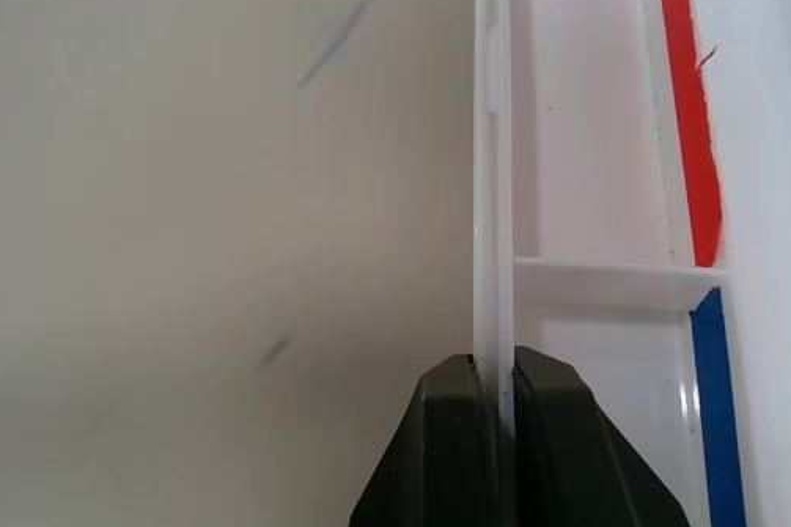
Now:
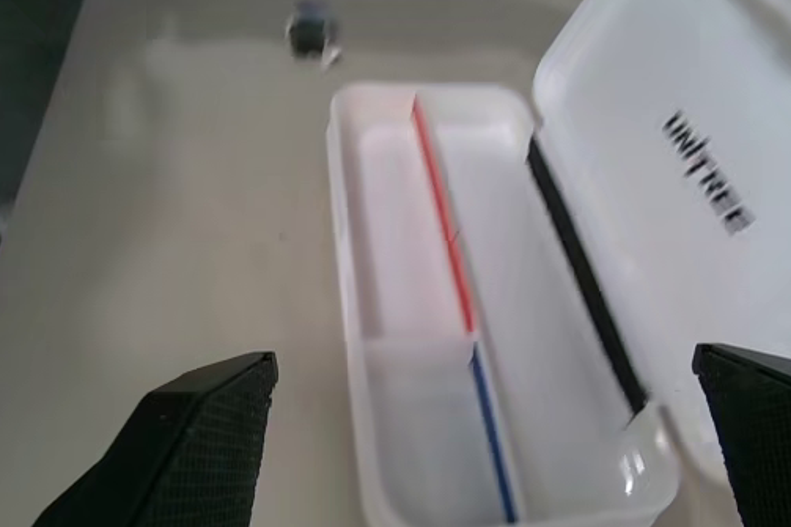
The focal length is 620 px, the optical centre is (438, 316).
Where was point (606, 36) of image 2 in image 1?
out of view
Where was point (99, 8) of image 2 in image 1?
out of view
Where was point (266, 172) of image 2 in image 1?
out of view
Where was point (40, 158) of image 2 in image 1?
out of view
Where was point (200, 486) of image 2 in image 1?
on the gripper
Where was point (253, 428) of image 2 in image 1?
on the gripper
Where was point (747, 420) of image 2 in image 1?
on the gripper
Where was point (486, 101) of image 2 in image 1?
out of view
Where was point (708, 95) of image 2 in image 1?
out of view
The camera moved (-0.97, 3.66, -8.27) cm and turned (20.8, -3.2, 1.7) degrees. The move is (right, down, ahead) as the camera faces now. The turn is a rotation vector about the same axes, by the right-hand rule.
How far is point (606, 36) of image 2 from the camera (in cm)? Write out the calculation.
In image 1: out of view, so can't triangulate
Depth by eye ~ 24.2 cm
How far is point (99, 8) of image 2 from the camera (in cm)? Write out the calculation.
In image 1: out of view, so can't triangulate
Depth by eye ~ 31.7 cm
